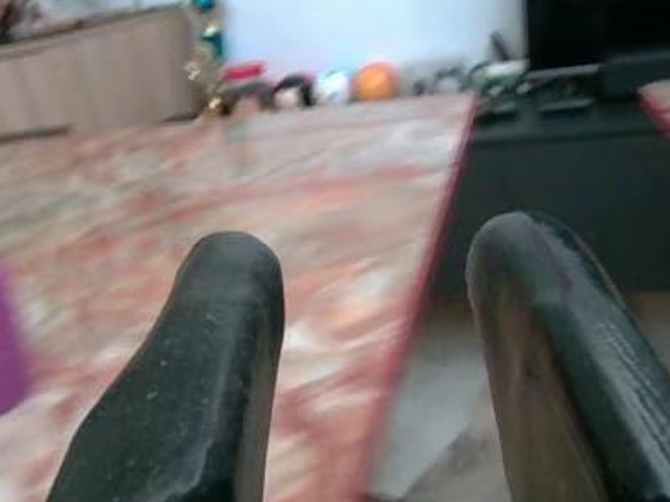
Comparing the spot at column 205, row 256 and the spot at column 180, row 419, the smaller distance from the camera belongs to the spot at column 180, row 419.
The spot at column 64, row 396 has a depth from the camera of 41.2cm.
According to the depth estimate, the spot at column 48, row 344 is 47.5cm from the camera.
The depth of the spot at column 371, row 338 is 40.8cm.
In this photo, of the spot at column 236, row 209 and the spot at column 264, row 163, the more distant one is the spot at column 264, row 163.
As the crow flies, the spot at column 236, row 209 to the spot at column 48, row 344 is 25.1cm.
